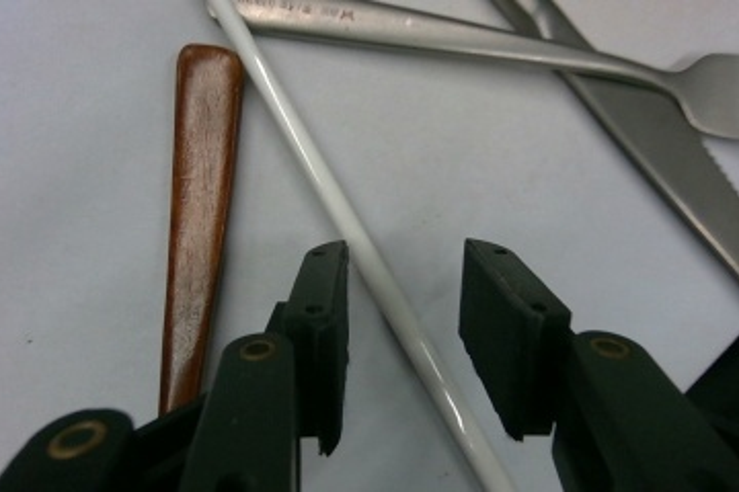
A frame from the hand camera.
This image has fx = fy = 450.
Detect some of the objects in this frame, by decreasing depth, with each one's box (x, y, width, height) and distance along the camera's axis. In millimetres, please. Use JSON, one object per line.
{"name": "white plastic stick", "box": [209, 0, 306, 492], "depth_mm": 121}
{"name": "brown wooden handle", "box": [158, 45, 86, 369], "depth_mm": 110}

